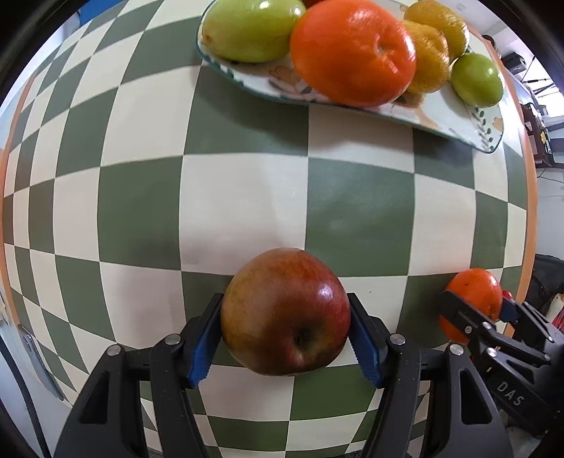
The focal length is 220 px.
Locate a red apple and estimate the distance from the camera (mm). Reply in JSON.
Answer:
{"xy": [285, 314], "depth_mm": 81}

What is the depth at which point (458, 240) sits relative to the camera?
0.149 meters

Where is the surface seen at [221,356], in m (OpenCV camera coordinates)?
(-0.049, 0.093, 0.150)

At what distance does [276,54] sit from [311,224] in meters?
0.118

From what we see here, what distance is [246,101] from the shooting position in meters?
0.129

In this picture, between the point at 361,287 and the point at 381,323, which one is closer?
the point at 381,323

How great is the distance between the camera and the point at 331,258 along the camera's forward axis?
0.475 ft

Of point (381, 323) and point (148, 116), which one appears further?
point (148, 116)

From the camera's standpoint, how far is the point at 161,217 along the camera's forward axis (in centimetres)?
13.6

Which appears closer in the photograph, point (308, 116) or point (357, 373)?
point (308, 116)

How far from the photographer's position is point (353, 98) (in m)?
0.085

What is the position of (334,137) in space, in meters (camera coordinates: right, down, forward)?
(0.035, -0.071, 0.136)

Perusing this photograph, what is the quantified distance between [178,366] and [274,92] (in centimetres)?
14.7

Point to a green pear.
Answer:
(250, 32)

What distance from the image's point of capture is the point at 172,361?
2.32 inches

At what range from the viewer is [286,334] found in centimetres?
8.1

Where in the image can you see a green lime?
[476, 80]

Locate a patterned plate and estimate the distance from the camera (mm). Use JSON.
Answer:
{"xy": [440, 119], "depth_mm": 125}

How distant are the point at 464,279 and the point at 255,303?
0.158 m

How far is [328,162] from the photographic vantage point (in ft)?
0.451

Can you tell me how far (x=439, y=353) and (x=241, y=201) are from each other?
139 mm
